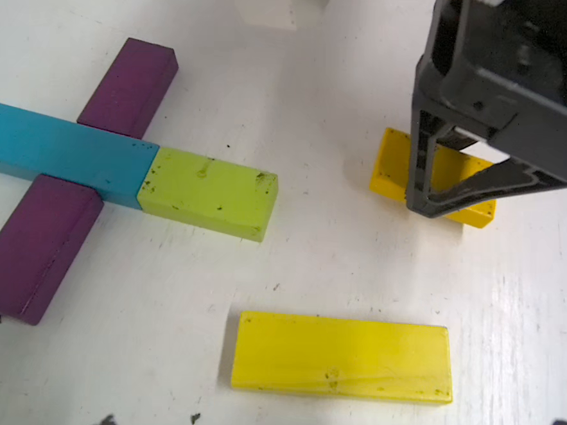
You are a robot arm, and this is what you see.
Query: Along its longest axis, how long is the yellow block located at (296, 354)? Roughly is fine.
Result: Approx. 89 millimeters.
Query: Before the grasp: does the long block located at (202, 191) fit within a 70 millimeters grip aperture?
Result: Yes.
Query: The long block located at (202, 191): how long? Roughly is fine.
Result: Approx. 62 millimeters.
Query: How far does the purple bar located at (22, 268) lie from the point of view of this shot? Roughly is fine.
Result: Approx. 184 millimeters.
Query: Work out whether the blue block located at (18, 143) or the yellow block located at (296, 354) is the more distant one.
Result: The blue block.
Query: At what distance from the camera does the long block located at (202, 191) appear? Roughly is fine.
Result: Approx. 207 millimeters.
